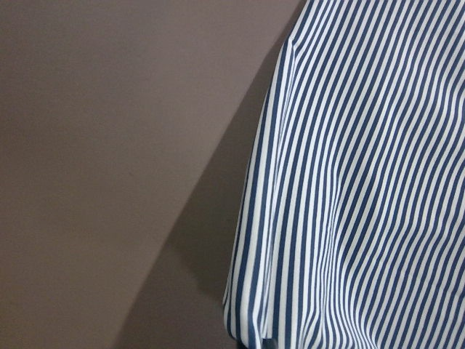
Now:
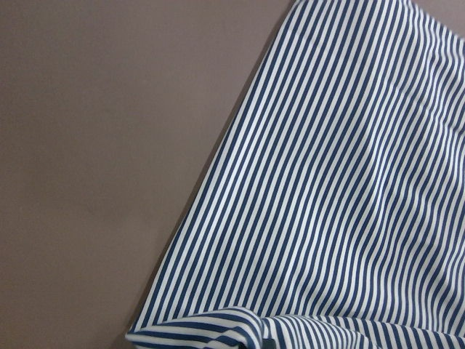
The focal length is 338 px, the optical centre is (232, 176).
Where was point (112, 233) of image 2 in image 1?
[156, 193]
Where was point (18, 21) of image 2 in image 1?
out of view
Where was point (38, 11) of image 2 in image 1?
out of view
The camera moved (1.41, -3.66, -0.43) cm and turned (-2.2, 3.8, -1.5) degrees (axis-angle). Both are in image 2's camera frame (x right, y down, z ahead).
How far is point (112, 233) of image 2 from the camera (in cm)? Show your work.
Match in image 1: (156, 193)
Lens distortion: small
With the camera's turn undone = (156, 193) rotated by (2.2, -3.8, 1.5) degrees = (132, 178)
Parallax in y = 178 - 233 = -55 px
Pixels from centre = 178 - 176 = 2 px
Depth = (focal length * move down - pixels from centre * move ahead) / parallax = (338 * (-3.66) - 2 * (-0.43)) / (-55) = (-1237.08 - (-0.86)) / (-55) = -1236.22 / (-55) = 22.5 cm
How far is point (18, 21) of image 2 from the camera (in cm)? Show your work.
Match in image 1: out of view, so can't triangulate
Estimated depth ≈ 22.3 cm
